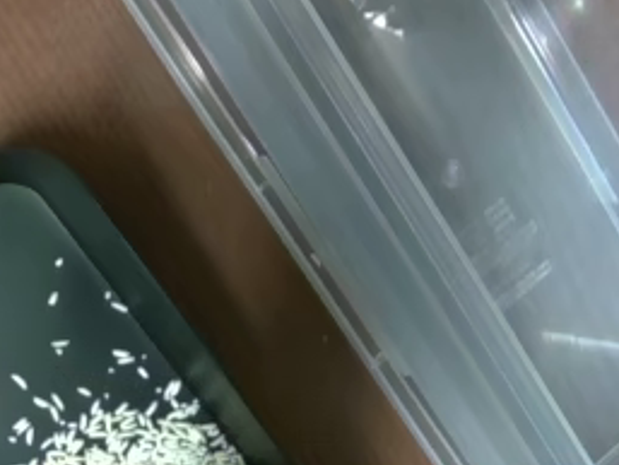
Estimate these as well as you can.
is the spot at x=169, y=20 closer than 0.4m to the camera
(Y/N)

Y.

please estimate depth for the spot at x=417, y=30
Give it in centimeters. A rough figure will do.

33cm.

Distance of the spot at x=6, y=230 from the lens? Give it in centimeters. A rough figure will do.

26cm.

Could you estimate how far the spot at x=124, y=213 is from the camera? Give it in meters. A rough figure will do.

0.28m.

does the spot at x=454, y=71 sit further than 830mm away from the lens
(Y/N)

N.

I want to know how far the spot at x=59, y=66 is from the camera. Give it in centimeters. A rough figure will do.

27cm.

